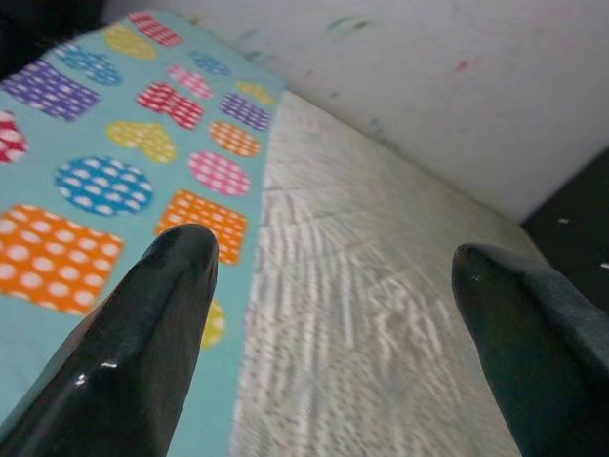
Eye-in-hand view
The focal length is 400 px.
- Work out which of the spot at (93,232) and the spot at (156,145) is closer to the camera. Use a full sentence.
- Depth-wise, of the spot at (93,232) and the spot at (156,145), the nearer is the spot at (93,232).
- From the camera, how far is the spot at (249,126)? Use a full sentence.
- The distance from the camera to the spot at (249,126) is 1.017 m.
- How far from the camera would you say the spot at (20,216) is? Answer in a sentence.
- The camera's distance to the spot at (20,216) comes out to 0.498 m.
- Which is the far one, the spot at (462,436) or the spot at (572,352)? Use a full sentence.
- Comparing the spot at (572,352) and the spot at (462,436), the more distant object is the spot at (462,436).
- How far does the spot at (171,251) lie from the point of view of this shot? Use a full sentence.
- Along the camera's viewing axis, the spot at (171,251) is 0.083 m out.
